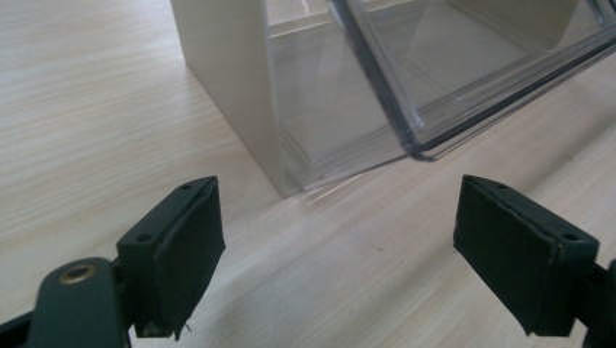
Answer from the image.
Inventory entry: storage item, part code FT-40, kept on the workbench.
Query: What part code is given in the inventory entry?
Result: FT-40
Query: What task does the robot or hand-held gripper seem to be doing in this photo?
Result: Approaching or handling a clear plastic container
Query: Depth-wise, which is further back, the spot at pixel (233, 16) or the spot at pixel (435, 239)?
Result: spot at pixel (435, 239)
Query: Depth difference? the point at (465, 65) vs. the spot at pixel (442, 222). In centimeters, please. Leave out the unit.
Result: 8.0
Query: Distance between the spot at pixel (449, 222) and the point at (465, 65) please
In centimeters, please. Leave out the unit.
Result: 14.1
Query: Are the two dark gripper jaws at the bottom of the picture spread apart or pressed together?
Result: Spread apart
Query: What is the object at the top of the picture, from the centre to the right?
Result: It is a clear plastic container with a pale side panel.
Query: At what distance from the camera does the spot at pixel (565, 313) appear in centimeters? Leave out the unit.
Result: 6.6
